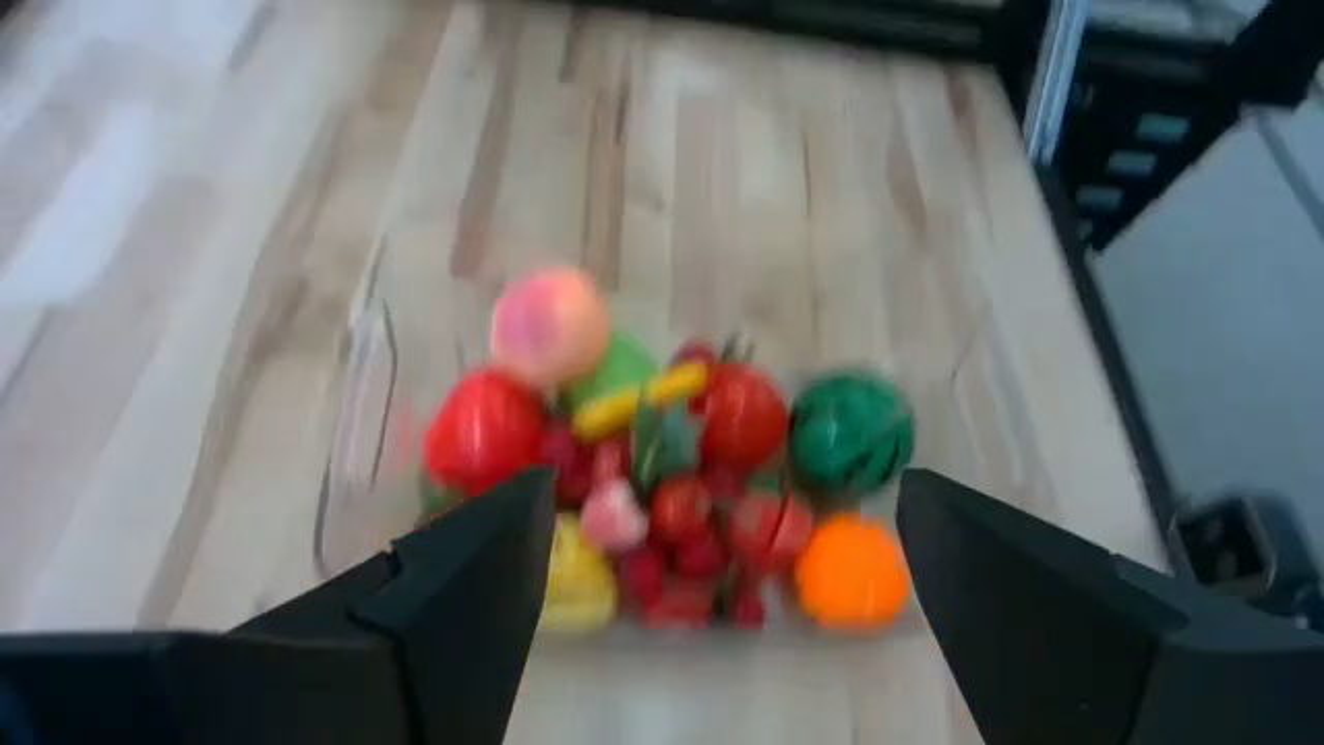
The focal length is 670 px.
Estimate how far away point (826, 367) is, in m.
0.388
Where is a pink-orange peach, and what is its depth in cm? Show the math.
Pixel: (549, 313)
Edges: (491, 351), (605, 306)
Size in pixels = √((605 - 491)² + (351 - 306)²) = 123 px
Real size ≈ 5.3 cm
Distance = focal length · real size / size in pixels = 670 · 5.3 / 123 = 28.9 cm
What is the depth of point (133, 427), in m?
0.316
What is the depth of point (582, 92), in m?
0.481
